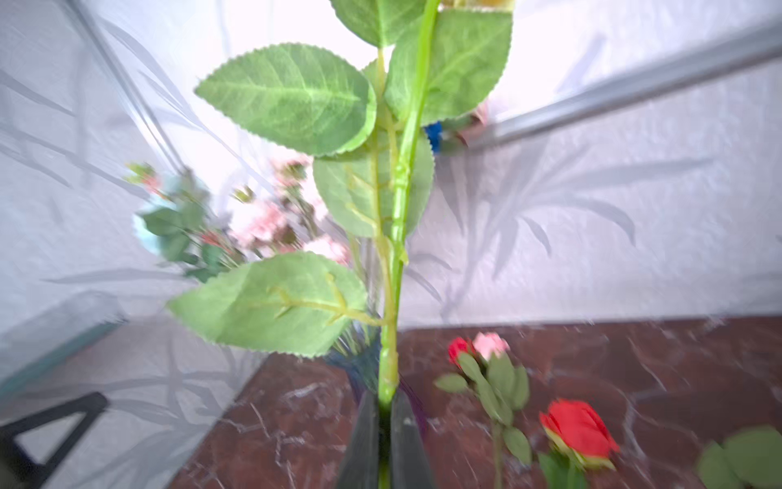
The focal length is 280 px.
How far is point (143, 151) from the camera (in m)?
0.721
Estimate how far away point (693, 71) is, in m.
0.330
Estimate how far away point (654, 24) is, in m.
0.347
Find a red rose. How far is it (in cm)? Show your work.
Pixel: (574, 421)
Endpoints: (567, 446), (595, 412)
Apparent size = sqrt((595 - 567)^2 + (446 - 412)^2) = 44 px
Actual size ≈ 5.8 cm
Distance = focal length * actual size / apparent size = 280 * 5.8 / 44 = 36.9 cm
